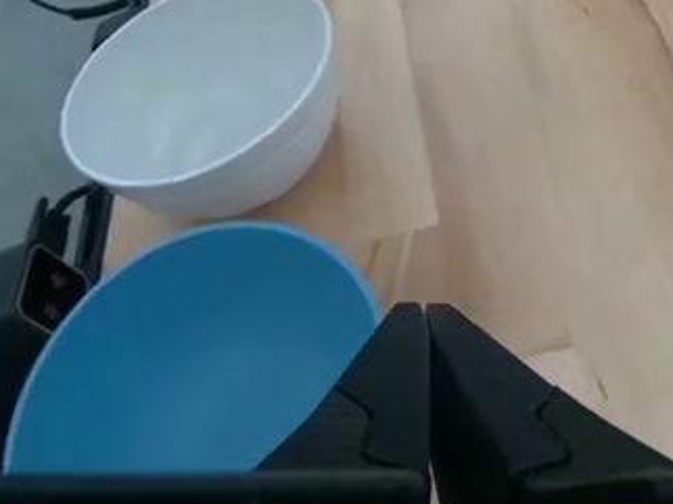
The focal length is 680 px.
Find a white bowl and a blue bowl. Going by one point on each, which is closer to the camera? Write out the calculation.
White bowl: at (199, 107), depth ≈ 40.2 cm
Blue bowl: at (195, 358), depth ≈ 29.2 cm
Comparison: 29.2 < 40.2
Closer: blue bowl
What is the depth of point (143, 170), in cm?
36.6
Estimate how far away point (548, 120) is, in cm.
35.4
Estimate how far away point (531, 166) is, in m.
0.340
